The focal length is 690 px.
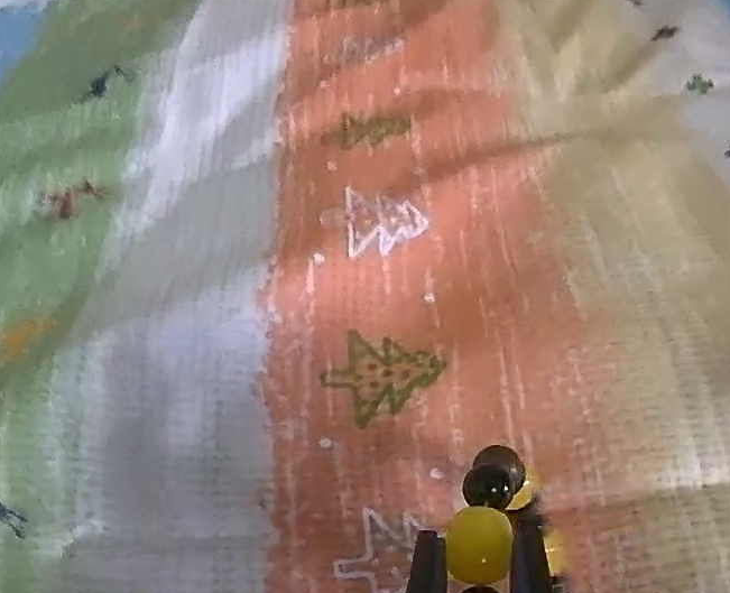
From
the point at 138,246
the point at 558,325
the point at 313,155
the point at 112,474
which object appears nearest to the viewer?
the point at 112,474

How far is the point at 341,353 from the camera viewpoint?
0.791 feet

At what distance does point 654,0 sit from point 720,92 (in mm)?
119

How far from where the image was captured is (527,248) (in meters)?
0.272

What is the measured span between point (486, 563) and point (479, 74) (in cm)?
29.7

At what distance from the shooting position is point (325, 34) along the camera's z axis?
1.233ft

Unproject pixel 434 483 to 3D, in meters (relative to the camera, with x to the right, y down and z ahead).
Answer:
(0.021, 0.058, 0.209)

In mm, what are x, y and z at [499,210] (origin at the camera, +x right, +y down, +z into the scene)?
(56, -37, 286)

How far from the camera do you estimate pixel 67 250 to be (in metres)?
0.279

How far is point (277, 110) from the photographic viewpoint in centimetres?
33.4

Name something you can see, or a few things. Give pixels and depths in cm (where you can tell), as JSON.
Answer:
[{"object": "striped cloth", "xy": [196, 343], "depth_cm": 24.3}, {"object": "yellow-and-dark bead bracelet", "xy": [479, 545]}]

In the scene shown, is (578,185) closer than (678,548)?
No

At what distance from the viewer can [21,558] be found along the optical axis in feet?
0.626

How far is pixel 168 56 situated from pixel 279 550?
28.7cm

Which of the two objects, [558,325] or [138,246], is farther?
[138,246]

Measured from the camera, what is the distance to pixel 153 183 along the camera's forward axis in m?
0.305

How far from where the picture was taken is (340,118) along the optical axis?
0.328 m

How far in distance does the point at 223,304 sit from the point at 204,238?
0.127 feet
